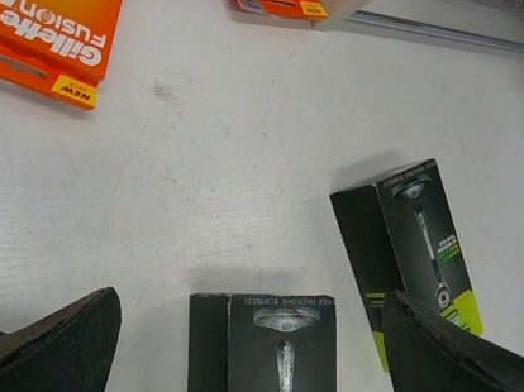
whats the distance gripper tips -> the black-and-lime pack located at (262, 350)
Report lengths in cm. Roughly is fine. The black-and-lime pack located at (262, 350) is 19 centimeters away.
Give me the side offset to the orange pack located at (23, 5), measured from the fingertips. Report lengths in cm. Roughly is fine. From here, 14 centimeters left.
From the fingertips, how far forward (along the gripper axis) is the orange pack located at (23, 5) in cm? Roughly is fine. Roughly 21 centimeters ahead of the tips.
